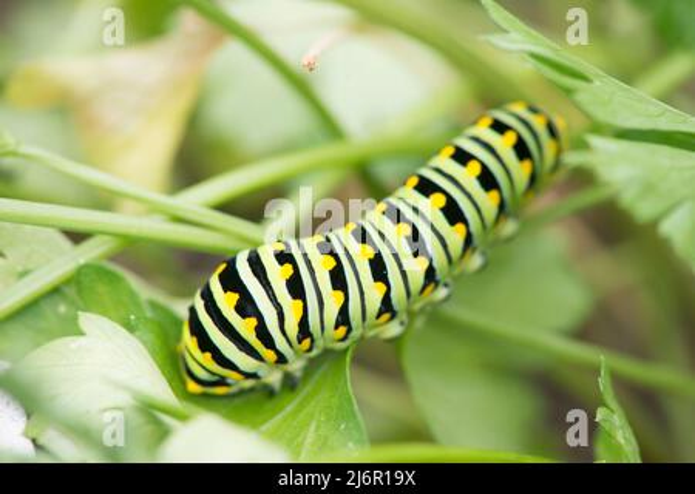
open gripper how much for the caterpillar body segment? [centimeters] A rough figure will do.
About 1 cm.
